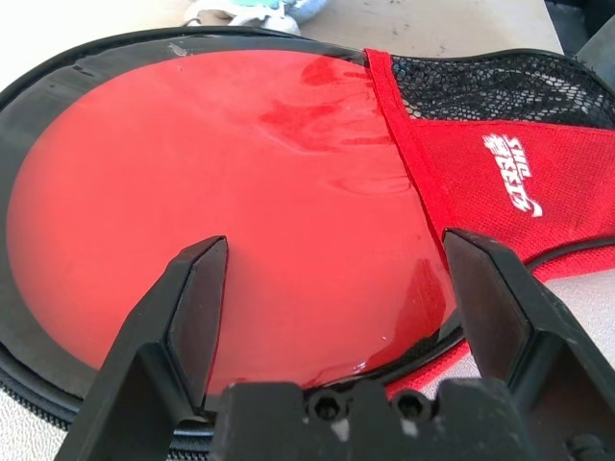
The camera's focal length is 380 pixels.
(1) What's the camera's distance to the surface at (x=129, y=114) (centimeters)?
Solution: 15.0
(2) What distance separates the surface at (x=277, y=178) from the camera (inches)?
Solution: 5.6
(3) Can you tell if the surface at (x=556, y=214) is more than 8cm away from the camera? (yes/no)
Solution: Yes.
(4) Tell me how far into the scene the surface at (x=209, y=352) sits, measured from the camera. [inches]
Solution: 3.9
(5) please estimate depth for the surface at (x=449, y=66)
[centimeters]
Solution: 18.8
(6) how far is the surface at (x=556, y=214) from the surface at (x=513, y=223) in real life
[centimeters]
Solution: 2.0
